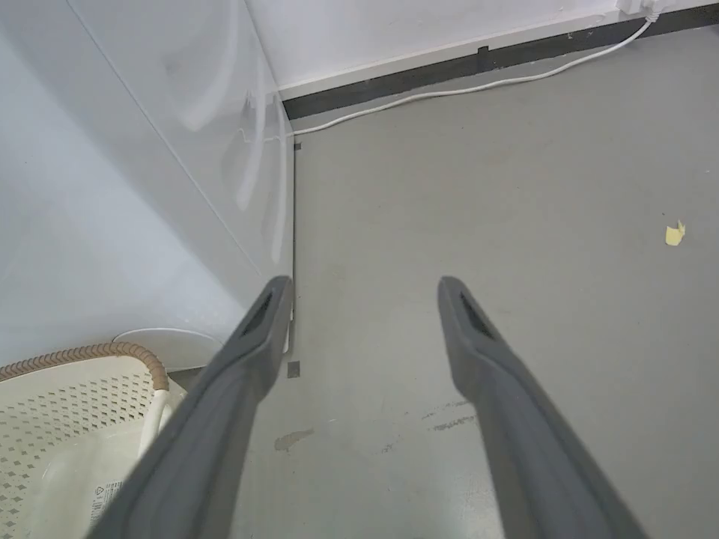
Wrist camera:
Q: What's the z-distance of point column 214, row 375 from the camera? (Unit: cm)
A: 7.5 centimetres
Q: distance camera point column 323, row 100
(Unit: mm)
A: 720 millimetres
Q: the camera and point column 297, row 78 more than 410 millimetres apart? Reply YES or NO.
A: YES
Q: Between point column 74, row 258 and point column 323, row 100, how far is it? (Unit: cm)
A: 58.5 centimetres
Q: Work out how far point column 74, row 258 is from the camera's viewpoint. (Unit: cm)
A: 25.6 centimetres
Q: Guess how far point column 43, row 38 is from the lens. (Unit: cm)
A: 15.9 centimetres
